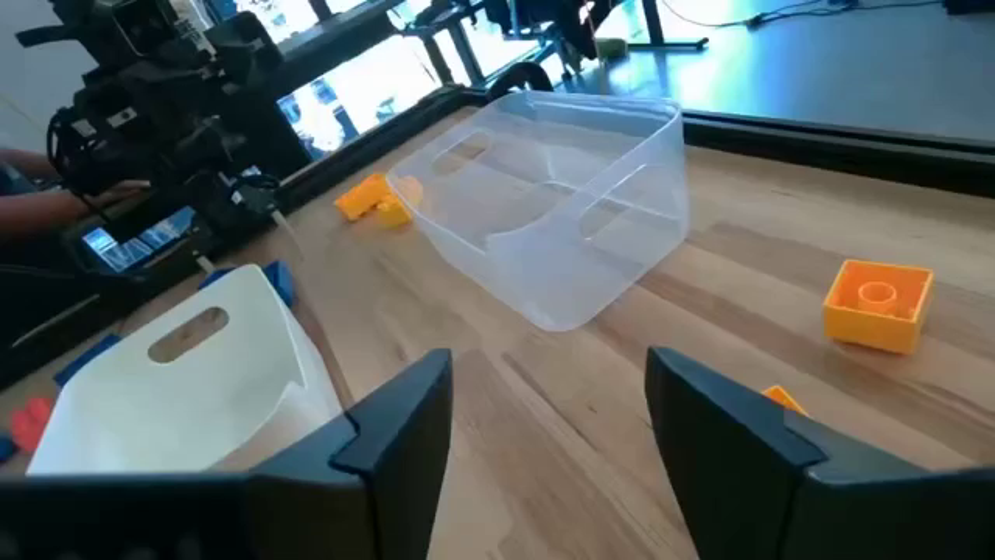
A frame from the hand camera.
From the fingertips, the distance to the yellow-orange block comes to 180 mm.
